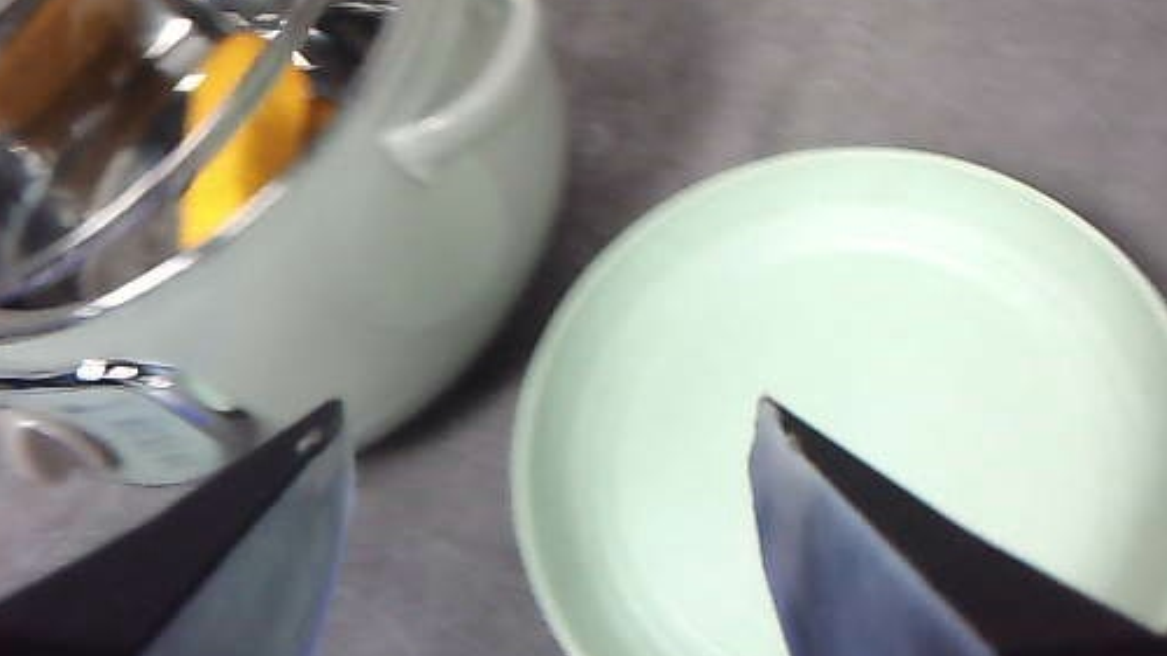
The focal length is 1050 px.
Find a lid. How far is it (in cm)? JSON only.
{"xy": [92, 17], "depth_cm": 42.0}
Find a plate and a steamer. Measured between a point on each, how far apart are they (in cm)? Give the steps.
Plate: pixel (888, 414), depth ≈ 32.7 cm
Steamer: pixel (442, 248), depth ≈ 34.2 cm
Offset in the image plane ≈ 14.9 cm
Depth offset = 34.2 − 32.7 = 1.5 cm
Straight-line distance = √(offset in the image plane² + depth offset²) = √(14.9² + 1.5²) = 15.0 cm
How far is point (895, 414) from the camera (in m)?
0.326
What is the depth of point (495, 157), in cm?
34.9
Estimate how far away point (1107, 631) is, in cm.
7.7
